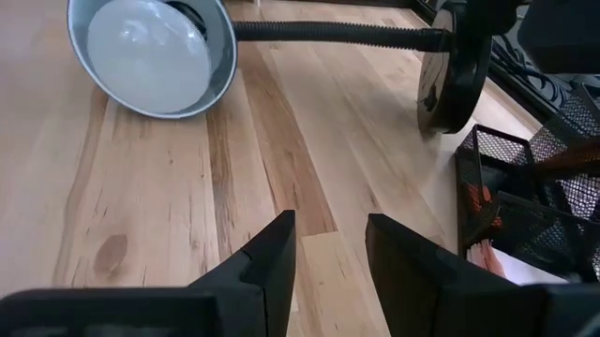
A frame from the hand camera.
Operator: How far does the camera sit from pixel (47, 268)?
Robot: It's roughly 17.9 cm from the lens.
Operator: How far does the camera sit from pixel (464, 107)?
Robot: It's roughly 25.6 cm from the lens.
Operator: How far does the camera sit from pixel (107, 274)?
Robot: It's roughly 18.2 cm from the lens.
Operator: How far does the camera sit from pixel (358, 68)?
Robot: It's roughly 39.8 cm from the lens.
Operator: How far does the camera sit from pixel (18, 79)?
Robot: It's roughly 28.2 cm from the lens.
